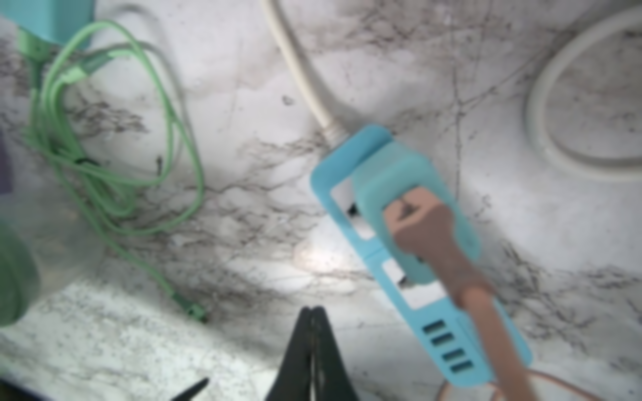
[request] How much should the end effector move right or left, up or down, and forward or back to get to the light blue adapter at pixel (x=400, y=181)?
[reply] 2.5 centimeters to the right / 6.1 centimeters up / 0.1 centimeters back
